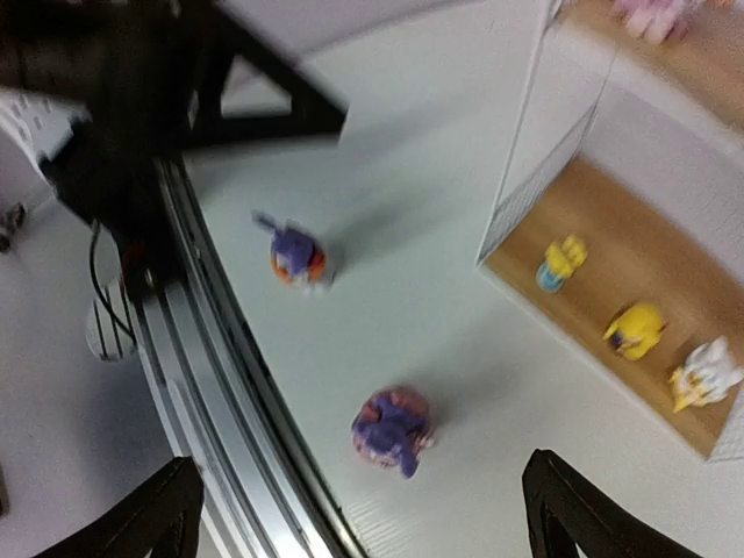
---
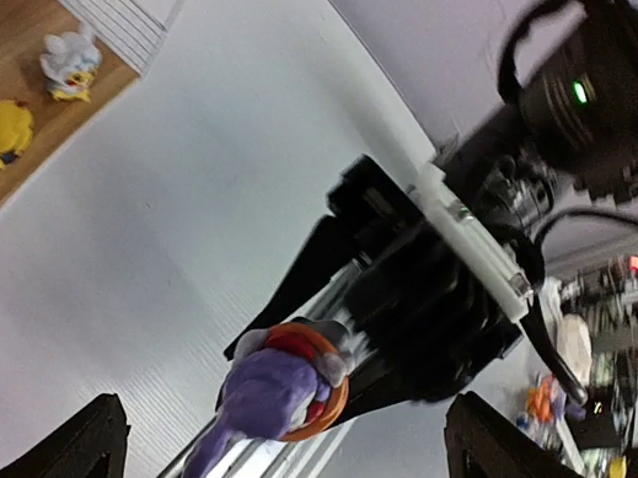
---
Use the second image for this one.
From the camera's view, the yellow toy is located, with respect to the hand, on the left.
